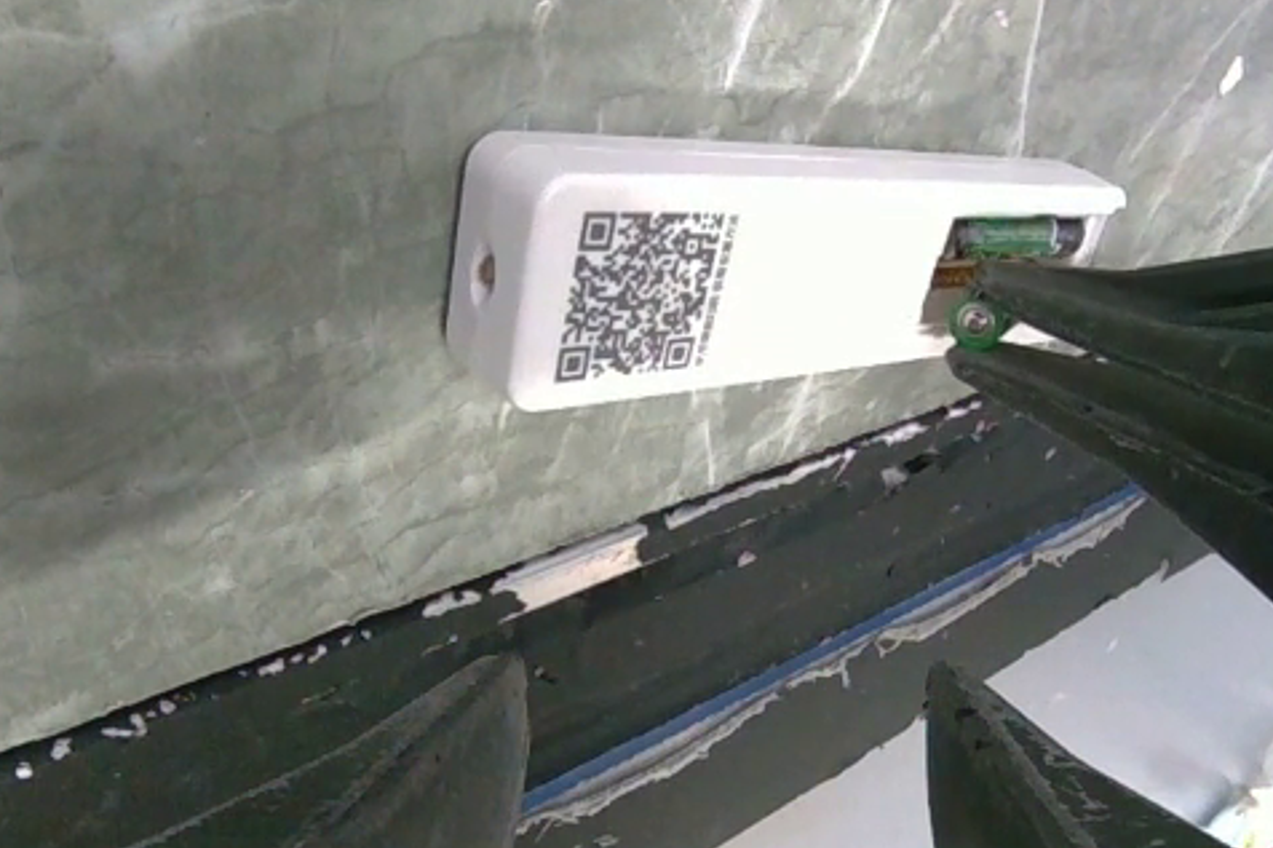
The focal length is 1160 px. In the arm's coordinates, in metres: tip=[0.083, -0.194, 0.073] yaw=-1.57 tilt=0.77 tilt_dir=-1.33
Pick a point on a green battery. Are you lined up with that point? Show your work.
Green battery: pixel (988, 239)
Spot straight below the gripper: (447, 453)
Error right in the picture ~ 0.107 m
Error up in the picture ~ 0.011 m
Picture right, in the arm's axes = (cos(yaw), sin(yaw)) = (cos(-1.57), sin(-1.57)) = (0.001, -1.000)
Picture up, in the arm's axes = (-sin(yaw), cos(yaw)) = (1.000, 0.001)
Move = error right * picture right + error up * picture up = 0.107 * (0.001, -1.000) + 0.011 * (1.000, 0.001) = (0.011, -0.107) m
New position = tip + move = (0.083, -0.194) + (0.011, -0.107) = (0.094, -0.301) m
Distance to move = sqrt(0.011**2 + (-0.107)**2) = 0.108 m
Lined up (within 0.02 m)? 0.108 >= 0.02, so no
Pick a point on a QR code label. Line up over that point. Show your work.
QR code label: pixel (651, 252)
Spot straight below the gripper: (447, 453)
Error right in the picture ~ 0.026 m
Error up in the picture ~ 0.035 m
Picture right, in the arm's axes = (cos(yaw), sin(yaw)) = (cos(-1.57), sin(-1.57)) = (0.001, -1.000)
Picture up, in the arm's axes = (-sin(yaw), cos(yaw)) = (1.000, 0.001)
Move = error right * picture right + error up * picture up = 0.026 * (0.001, -1.000) + 0.035 * (1.000, 0.001) = (0.035, -0.026) m
New position = tip + move = (0.083, -0.194) + (0.035, -0.026) = (0.118, -0.220) m
Distance to move = sqrt(0.035**2 + (-0.026)**2) = 0.044 m
Lined up before the move (within 0.02 m)? 0.044 >= 0.02, so no
